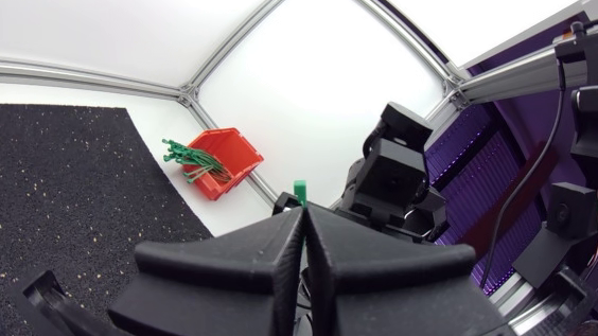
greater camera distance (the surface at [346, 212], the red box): the red box
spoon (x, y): not in frame
